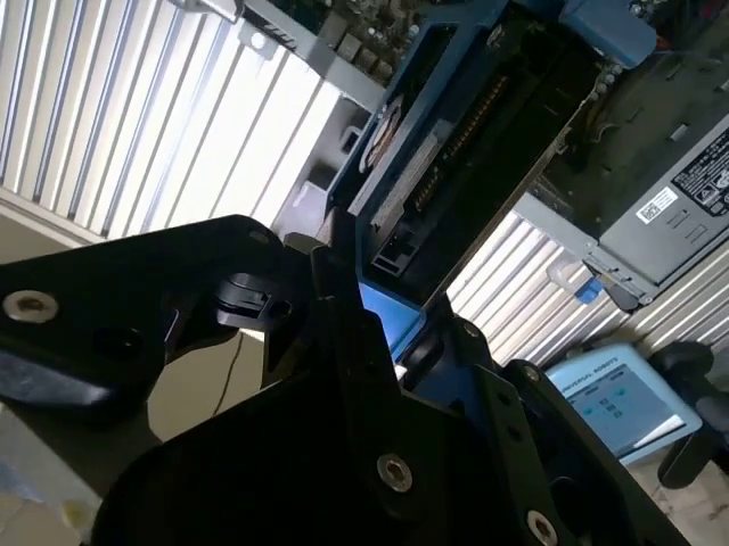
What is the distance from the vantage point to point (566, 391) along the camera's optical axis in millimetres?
578

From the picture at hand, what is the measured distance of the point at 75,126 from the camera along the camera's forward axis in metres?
0.472

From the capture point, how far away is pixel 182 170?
49.0 centimetres

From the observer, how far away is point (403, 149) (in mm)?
138

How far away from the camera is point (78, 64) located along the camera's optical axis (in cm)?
44.1

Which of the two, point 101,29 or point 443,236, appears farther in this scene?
point 101,29

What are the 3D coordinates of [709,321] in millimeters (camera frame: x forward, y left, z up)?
(554, -429, -61)

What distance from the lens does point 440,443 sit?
0.264 ft

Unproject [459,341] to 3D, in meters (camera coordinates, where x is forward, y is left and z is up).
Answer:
(0.115, -0.024, -0.018)

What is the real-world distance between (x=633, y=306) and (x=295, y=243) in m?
0.328

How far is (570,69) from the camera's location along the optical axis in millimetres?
110

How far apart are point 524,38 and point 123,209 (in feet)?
1.701

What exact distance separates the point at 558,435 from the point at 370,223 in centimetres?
7.7

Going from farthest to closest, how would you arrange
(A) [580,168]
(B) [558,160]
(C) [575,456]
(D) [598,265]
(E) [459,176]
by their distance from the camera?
(B) [558,160]
(A) [580,168]
(D) [598,265]
(E) [459,176]
(C) [575,456]

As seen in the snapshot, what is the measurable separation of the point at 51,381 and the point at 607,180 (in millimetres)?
381

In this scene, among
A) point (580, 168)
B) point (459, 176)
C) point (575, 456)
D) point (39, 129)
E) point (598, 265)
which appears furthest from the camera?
point (39, 129)

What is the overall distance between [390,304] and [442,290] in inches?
0.65

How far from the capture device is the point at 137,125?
1.535ft

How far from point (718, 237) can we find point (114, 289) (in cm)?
38.3

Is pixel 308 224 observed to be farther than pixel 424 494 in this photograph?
Yes

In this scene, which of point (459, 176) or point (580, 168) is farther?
point (580, 168)

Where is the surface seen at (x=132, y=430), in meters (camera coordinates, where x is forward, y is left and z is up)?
(0.066, 0.034, -0.024)

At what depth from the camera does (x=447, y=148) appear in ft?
0.394
